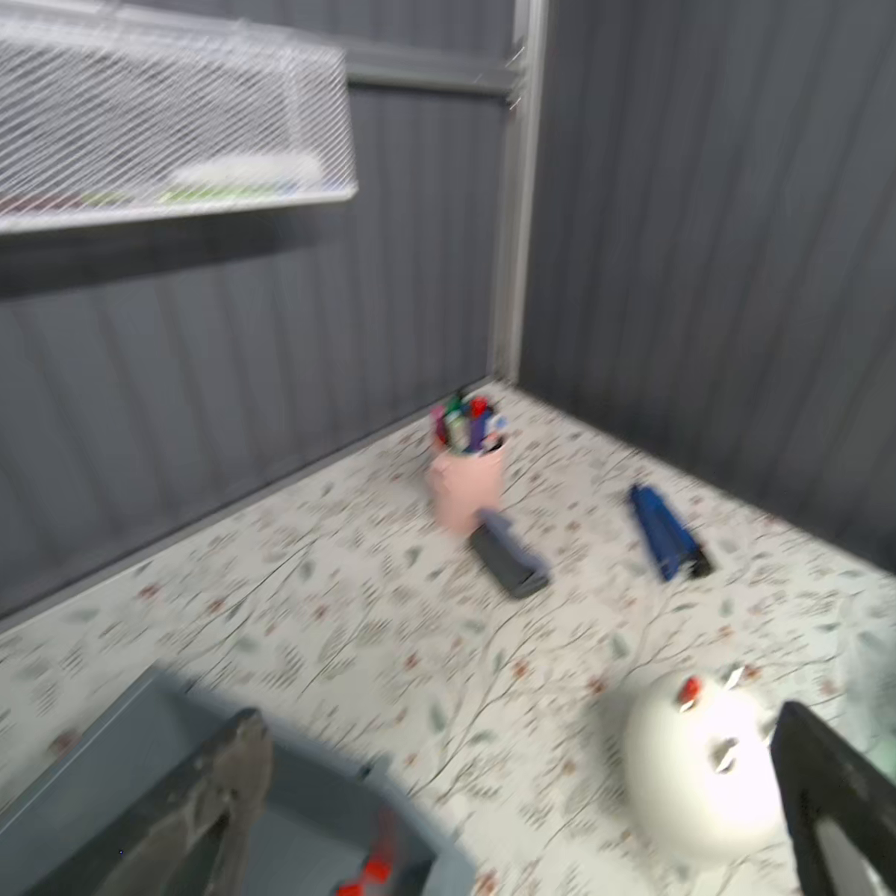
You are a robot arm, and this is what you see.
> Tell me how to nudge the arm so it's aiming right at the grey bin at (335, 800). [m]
left: 0.118, down: 0.260
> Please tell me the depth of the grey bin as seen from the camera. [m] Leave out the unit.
0.335
